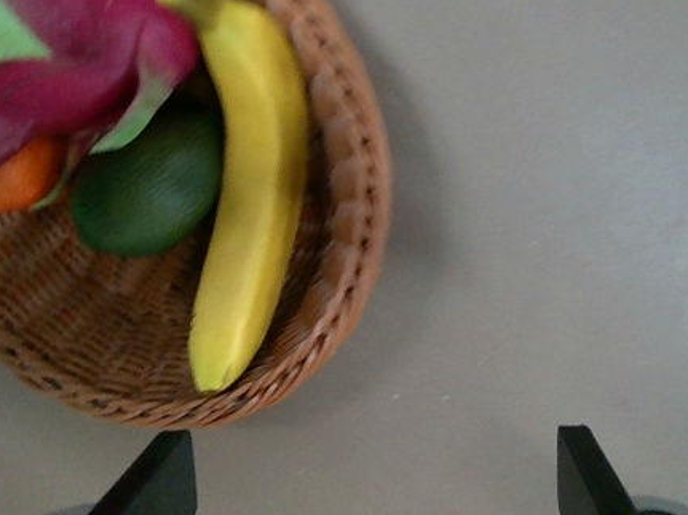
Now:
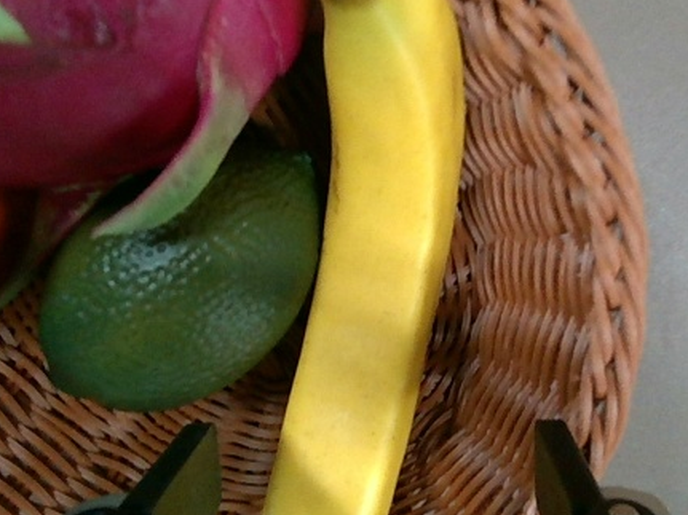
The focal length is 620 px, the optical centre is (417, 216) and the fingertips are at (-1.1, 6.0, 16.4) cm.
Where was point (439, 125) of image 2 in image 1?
[273, 91]
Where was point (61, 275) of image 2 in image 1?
[80, 180]
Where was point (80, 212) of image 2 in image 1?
[89, 145]
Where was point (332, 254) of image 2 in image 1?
[227, 165]
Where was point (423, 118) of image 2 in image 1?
[261, 88]
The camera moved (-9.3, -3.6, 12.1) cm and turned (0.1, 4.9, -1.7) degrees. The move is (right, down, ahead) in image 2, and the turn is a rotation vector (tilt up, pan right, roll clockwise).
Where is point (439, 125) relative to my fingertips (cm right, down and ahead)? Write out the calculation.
In image 1: (273, 91)
Lens distortion: small
Without the rotation = (273, 91) rotated by (-0.1, -4.9, 1.7) degrees = (220, 84)
Parallax in x = 220 - 439 = -219 px
Pixels from centre = 220 - 417 = -197 px
Depth = (focal length × move right - pixels from centre × move ahead) / parallax = (620 × (-9.3) - (-197) × 12.1) / (-219) = (-5766 - (-2383.7)) / (-219) = -3382.3 / (-219) = 15.4 cm
Right of the camera = (x - centre x) × depth / focal length = (439 - 417) × 15.4 / 620 = 0.5 cm
Down from the camera = (y - centre y) × depth / focal length = (125 - 216) × 15.4 / 620 = -2.3 cm
Offset = (right, down, depth) - fingertips = (0.5, -2.3, 15.4) - (-1.1, 6.0, 16.4) = (1.6, -8.3, -1.0) cm
Between the fingers? no
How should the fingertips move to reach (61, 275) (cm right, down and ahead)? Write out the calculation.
In image 1: (80, 180)
Lens distortion: small
Without the rotation = (80, 180) rotated by (-0.1, -4.9, 1.7) degrees = (9, 168)
Parallax in y = 168 - 275 = -107 px
Pixels from centre = 168 - 216 = -48 px
Depth = (focal length × move down - pixels from centre × move ahead) / parallax = (620 × (-3.6) - (-48) × 12.1) / (-107) = (-2232 - (-580.8)) / (-107) = -1651.2 / (-107) = 15.4 cm
Right of the camera = (x - centre x) × depth / focal length = (61 - 417) × 15.4 / 620 = -8.8 cm
Down from the camera = (y - centre y) × depth / focal length = (275 - 216) × 15.4 / 620 = 1.5 cm
Offset = (right, down, depth) - fingertips = (-8.8, 1.5, 15.4) - (-1.1, 6.0, 16.4) = (-7.7, -4.5, -1.0) cm
Between the fingers? no
